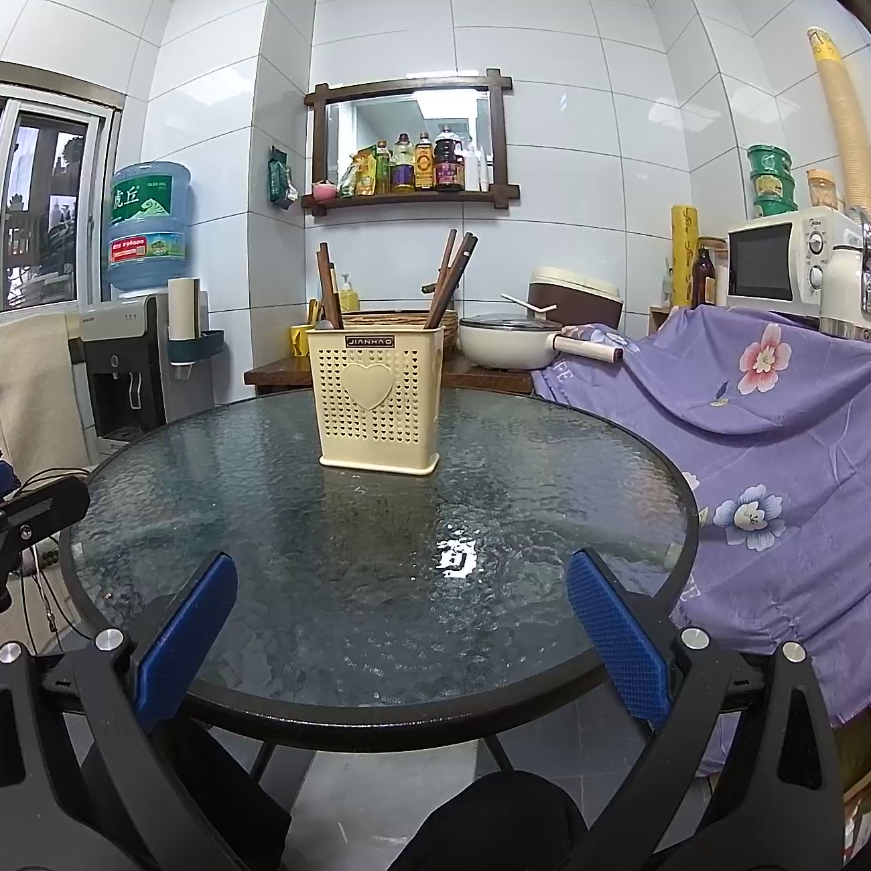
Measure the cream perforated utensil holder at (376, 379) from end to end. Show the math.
Actual size ≈ 15.6 cm
Endpoints: (373, 470), (375, 327)
Size in the image = √((375 - 373)² + (470 - 327)²) = 143 px
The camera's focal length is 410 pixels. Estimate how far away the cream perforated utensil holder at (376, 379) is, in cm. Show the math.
Distance = focal length × actual size / size in the image = 410 × 15.6 / 143 = 44.7 cm
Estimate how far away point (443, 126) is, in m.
1.192
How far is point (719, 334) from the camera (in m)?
0.771
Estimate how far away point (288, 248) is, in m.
1.307
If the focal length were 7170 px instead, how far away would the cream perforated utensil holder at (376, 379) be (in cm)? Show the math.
Distance = focal length × actual size / size in the image = 7170 × 15.6 / 143 = 782.2 cm
